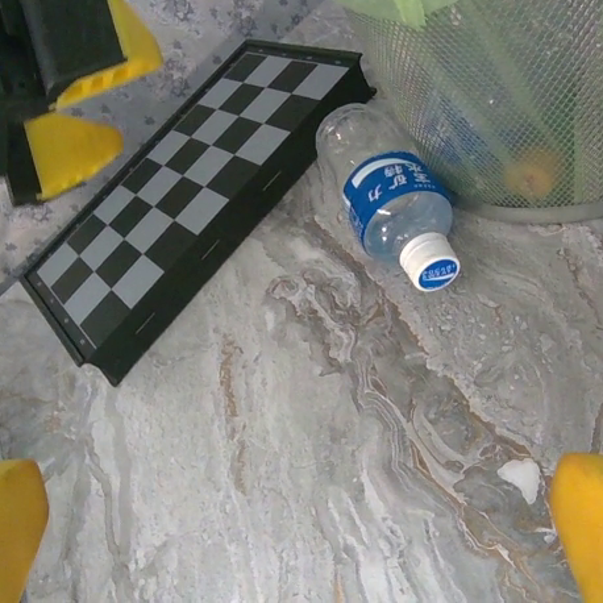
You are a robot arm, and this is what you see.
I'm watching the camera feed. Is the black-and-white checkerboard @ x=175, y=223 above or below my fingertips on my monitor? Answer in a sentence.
The black-and-white checkerboard @ x=175, y=223 appears above the fingertips in the photo.
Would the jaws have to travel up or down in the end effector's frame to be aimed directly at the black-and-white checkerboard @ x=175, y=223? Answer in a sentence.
Move down.
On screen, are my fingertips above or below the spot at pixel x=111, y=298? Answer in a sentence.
The fingertips appear below the spot at pixel x=111, y=298 in the photo.
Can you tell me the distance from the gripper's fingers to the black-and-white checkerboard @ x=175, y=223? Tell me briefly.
0.374 m, roughly.
